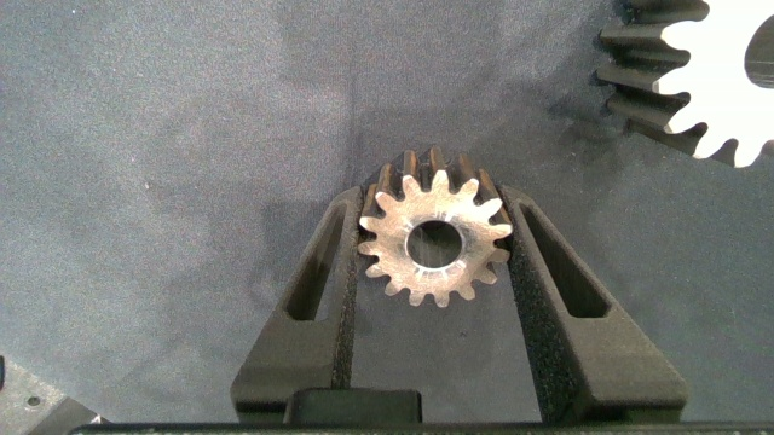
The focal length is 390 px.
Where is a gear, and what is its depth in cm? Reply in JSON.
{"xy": [437, 219], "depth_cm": 10.2}
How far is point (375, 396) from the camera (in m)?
0.059
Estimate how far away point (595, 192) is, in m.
0.122
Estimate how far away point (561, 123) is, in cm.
11.4
